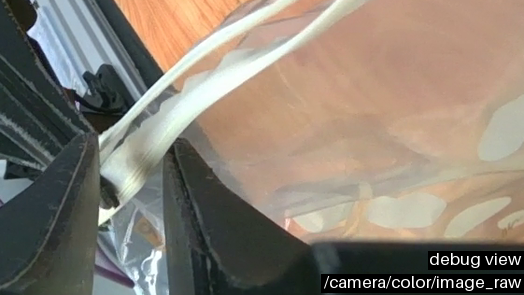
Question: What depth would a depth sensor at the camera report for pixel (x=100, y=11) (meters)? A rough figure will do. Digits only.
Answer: 0.68

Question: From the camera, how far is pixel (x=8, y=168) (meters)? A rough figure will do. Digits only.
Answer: 0.49

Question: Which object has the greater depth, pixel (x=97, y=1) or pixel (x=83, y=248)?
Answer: pixel (x=97, y=1)

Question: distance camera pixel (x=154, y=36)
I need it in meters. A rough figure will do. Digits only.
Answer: 0.60

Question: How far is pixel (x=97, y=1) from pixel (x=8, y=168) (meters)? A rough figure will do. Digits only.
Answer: 0.28

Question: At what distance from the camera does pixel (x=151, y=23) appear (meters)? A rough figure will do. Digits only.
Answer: 0.60

